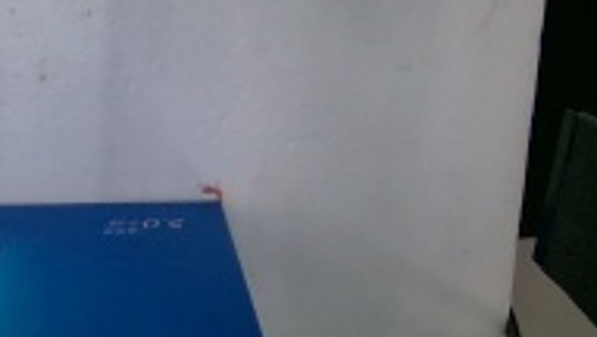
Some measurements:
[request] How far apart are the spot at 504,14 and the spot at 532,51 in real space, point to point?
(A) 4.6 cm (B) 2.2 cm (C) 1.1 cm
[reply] B
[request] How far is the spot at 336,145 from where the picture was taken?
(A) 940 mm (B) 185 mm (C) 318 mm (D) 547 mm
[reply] C
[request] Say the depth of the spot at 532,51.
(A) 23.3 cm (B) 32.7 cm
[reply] B
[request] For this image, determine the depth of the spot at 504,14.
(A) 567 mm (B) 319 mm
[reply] B
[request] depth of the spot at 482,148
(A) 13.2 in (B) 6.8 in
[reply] A
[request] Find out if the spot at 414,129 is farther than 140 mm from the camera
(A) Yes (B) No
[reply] A
